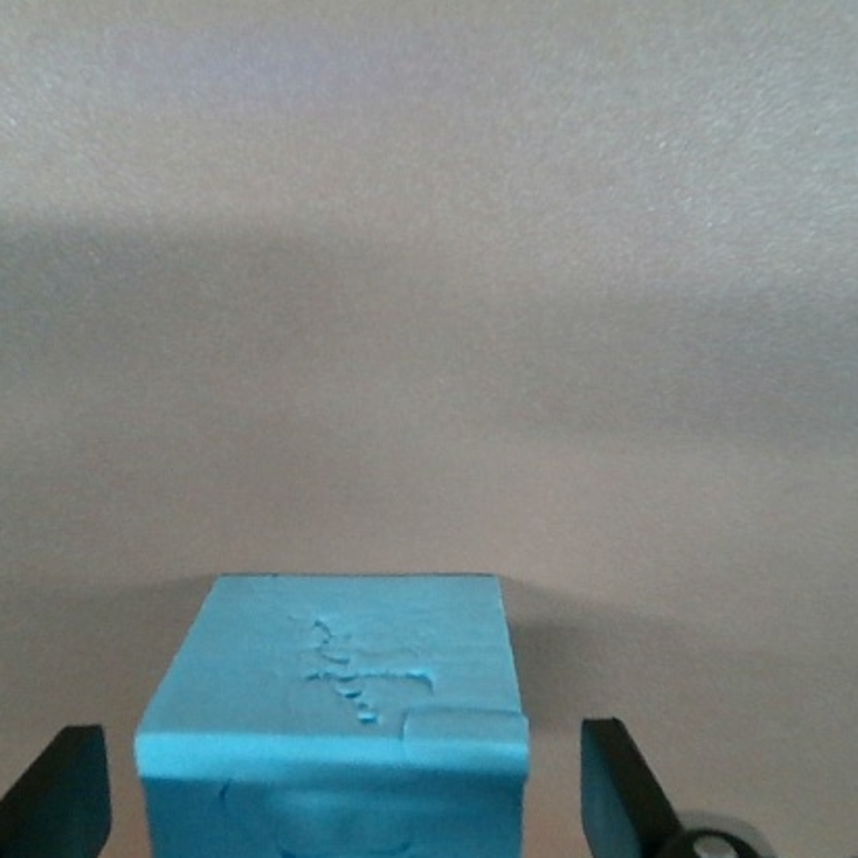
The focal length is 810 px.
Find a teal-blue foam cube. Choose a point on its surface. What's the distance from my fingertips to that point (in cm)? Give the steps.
Where the fingertips would meet: at (347, 732), depth ~ 16.4 cm
Teal-blue foam cube: at (334, 738), depth ~ 12.1 cm
Ahead = object depth - fingertip depth = 12.1 - 16.4 = -4.3 cm
Right of the fingertips ~ 0.1 cm
Down from the fingertips ~ -1.5 cm
Straight-line distance = sqrt(ahead**2 + right**2 + down**2) = sqrt((-4.3)**2 + 0.1**2 + (-1.5)**2) = 4.6 cm
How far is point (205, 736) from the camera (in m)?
0.120
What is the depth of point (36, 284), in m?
0.161
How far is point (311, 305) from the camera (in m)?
0.161
